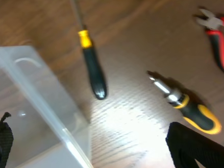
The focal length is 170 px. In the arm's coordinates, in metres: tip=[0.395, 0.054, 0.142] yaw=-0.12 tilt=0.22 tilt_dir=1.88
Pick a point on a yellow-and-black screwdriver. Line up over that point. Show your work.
Yellow-and-black screwdriver: pixel (184, 104)
Going straight down, the gripper lands at: (97, 77)
Error right in the image ~ 0.116 m
Error up in the image ~ -0.031 m
Image right, in the arm's axes = (cos(yaw), sin(yaw)) = (cos(-0.12), sin(-0.12)) = (0.993, -0.120)
Image up, in the arm's axes = (-sin(yaw), cos(yaw)) = (0.120, 0.993)
Move = error right * image right + error up * image up = 0.116 * (0.993, -0.120) + (-0.031) * (0.120, 0.993) = (0.111, -0.045) m
Target = tip + move = (0.395, 0.054) + (0.111, -0.045) = (0.506, 0.009) m
Length of the move = sqrt(0.111**2 + (-0.045)**2) = 0.120 m
Lined up before the move (within 0.02 m)? 0.120 >= 0.02, so no
